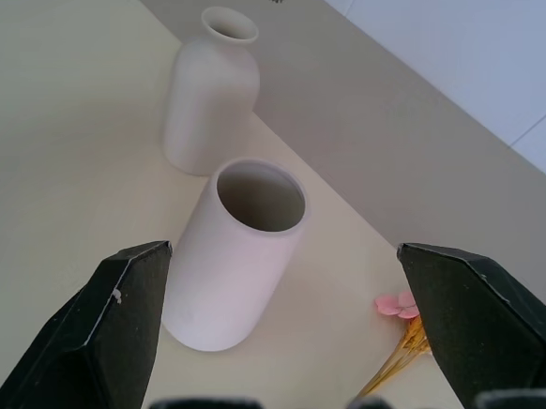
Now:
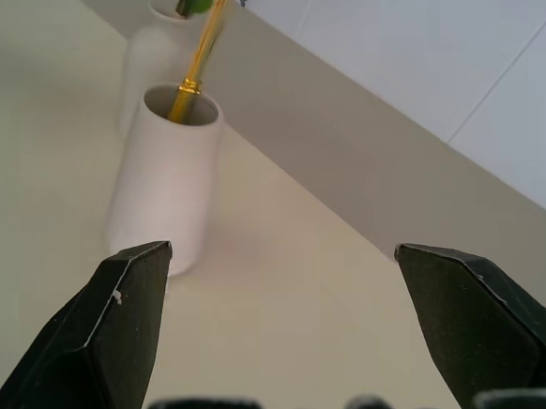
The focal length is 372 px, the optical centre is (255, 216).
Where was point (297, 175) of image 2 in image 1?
[351, 189]
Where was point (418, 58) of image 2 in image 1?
[491, 44]
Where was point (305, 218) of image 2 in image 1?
[360, 244]
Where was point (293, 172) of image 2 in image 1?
[346, 184]
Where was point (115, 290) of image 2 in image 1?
on the gripper
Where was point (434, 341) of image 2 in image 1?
on the gripper
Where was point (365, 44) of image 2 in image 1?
[428, 21]
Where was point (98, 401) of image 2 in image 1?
on the gripper
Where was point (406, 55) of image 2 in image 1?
[476, 39]
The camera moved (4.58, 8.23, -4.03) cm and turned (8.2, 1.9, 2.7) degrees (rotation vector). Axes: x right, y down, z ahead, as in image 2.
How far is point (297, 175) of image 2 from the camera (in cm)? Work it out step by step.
Match in image 1: (351, 189)
Lens distortion: small
Corrected for the turn = (351, 189) rotated by (-8.2, -1.9, -2.7) degrees = (338, 238)
Parallax in y = 238 - 175 = 63 px
Pixels from centre = 238 - 216 = 22 px
Depth = (focal length * move down - pixels from centre * move ahead) / parallax = (372 * 8.23 - 22 * (-4.03)) / 63 = (3061.56 - (-88.66)) / 63 = 3150.22 / 63 = 50.0 cm
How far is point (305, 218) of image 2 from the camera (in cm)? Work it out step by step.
Match in image 1: (360, 244)
Lens distortion: small
Corrected for the turn = (360, 244) rotated by (-8.2, -1.9, -2.7) degrees = (351, 293)
Parallax in y = 293 - 218 = 75 px
Pixels from centre = 293 - 216 = 77 px
Depth = (focal length * move down - pixels from centre * move ahead) / parallax = (372 * 8.23 - 77 * (-4.03)) / 75 = (3061.56 - (-310.31)) / 75 = 3371.87 / 75 = 45.0 cm
